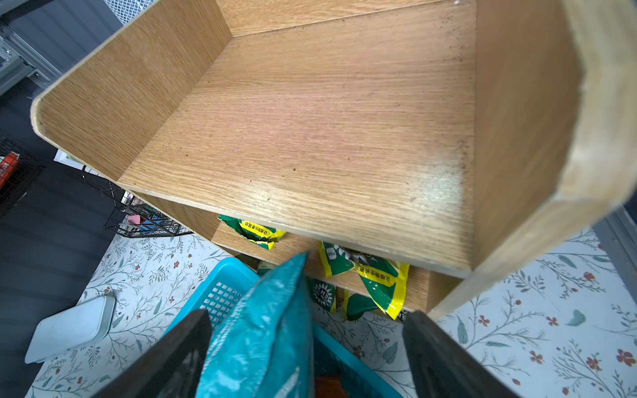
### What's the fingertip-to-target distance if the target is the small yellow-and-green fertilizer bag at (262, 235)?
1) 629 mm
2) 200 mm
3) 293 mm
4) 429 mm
2)

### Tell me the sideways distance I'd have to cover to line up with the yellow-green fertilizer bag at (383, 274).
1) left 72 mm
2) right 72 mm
2)

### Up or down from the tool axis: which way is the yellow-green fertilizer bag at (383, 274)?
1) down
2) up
1)

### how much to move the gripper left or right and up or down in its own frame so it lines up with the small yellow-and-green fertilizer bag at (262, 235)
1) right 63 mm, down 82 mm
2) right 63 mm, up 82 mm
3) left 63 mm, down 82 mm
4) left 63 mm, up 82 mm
3)

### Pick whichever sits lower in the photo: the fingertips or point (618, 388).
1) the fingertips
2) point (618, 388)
2)

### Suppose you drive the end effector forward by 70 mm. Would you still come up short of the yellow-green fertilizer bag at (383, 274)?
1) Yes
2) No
1)

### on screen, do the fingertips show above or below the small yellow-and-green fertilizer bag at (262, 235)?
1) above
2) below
2)

